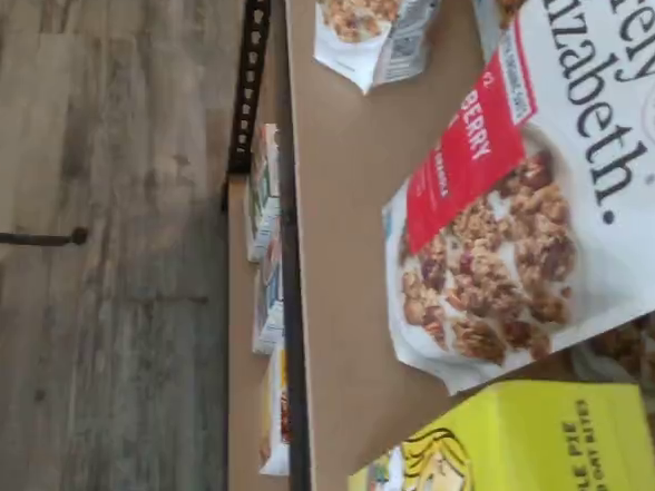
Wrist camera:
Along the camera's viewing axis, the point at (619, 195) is 22.7 cm out.
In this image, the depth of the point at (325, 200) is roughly 39.2 cm.
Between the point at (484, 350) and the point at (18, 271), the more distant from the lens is the point at (18, 271).
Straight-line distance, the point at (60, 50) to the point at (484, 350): 126.4 cm.
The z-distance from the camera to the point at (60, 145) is 123.4 cm.
